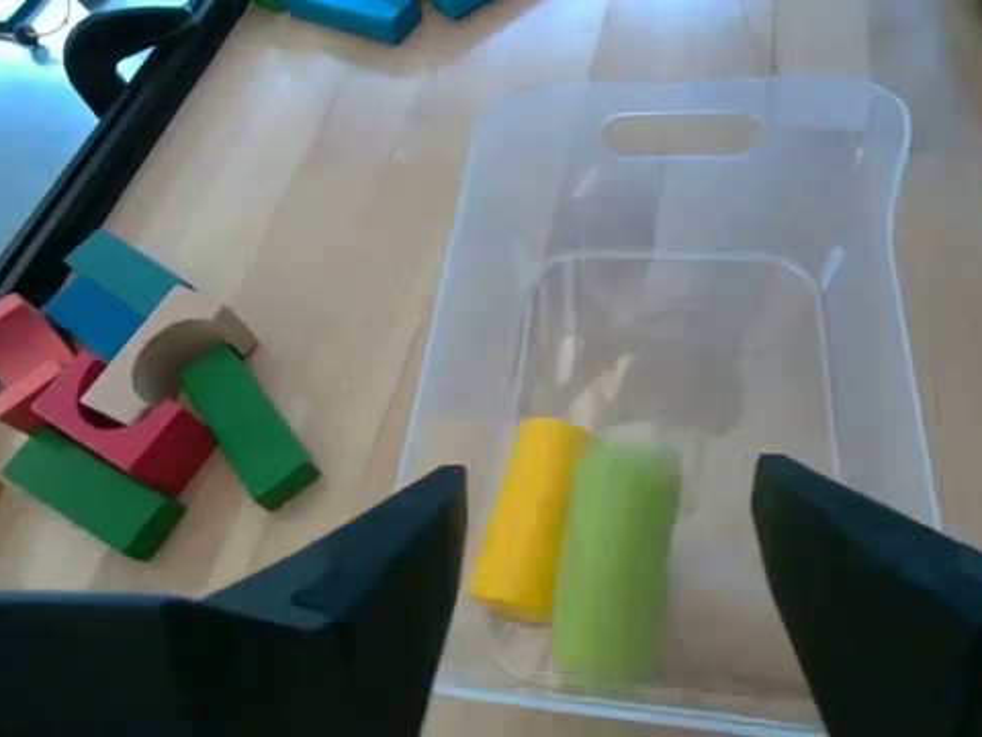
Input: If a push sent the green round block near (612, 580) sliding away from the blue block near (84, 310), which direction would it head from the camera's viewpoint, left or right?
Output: right
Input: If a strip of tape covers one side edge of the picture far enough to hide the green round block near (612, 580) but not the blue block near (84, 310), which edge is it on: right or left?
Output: right
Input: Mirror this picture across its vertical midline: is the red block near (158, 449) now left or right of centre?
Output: right
